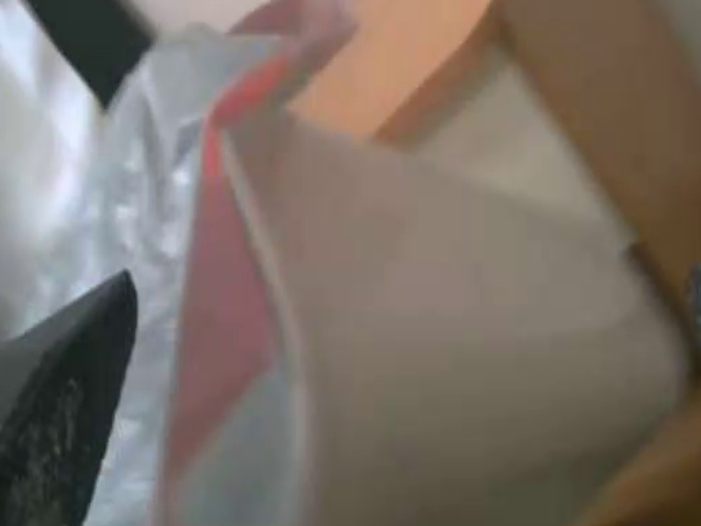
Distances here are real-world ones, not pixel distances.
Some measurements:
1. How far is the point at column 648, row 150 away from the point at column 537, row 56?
~149 millimeters
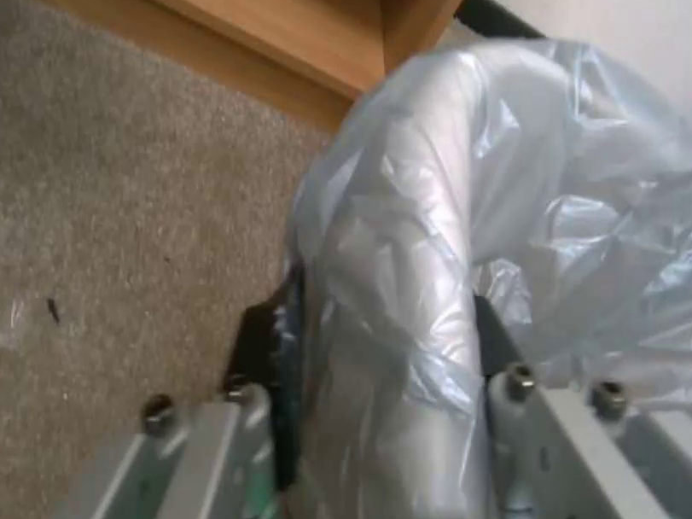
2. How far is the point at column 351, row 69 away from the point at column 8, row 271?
~348 millimeters
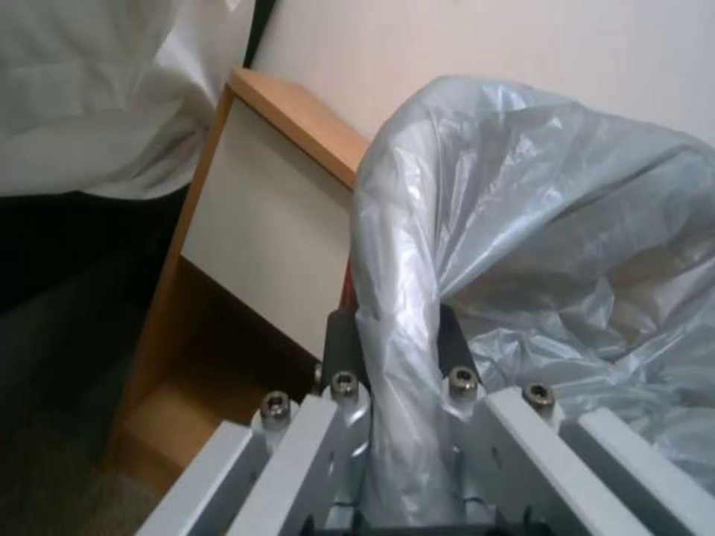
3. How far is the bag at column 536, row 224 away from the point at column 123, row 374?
~662 millimeters
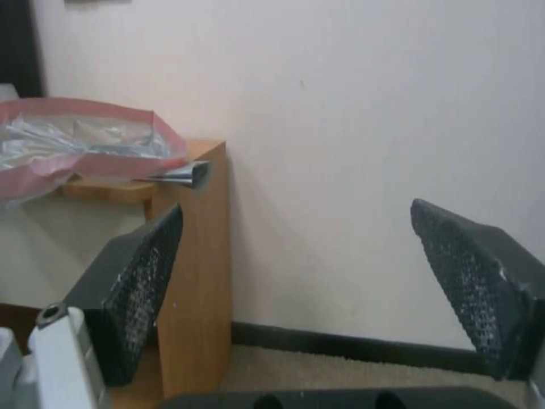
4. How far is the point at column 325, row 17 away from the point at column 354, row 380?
~671 millimeters
